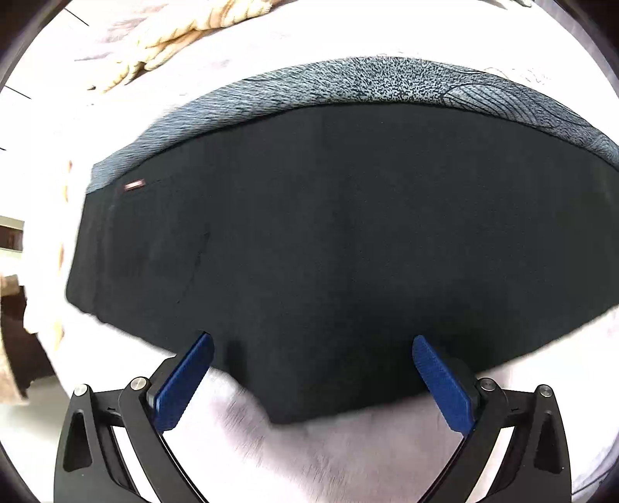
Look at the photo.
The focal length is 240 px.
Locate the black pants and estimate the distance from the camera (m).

<329, 240>, 0.113 m

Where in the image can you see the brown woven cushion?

No brown woven cushion visible

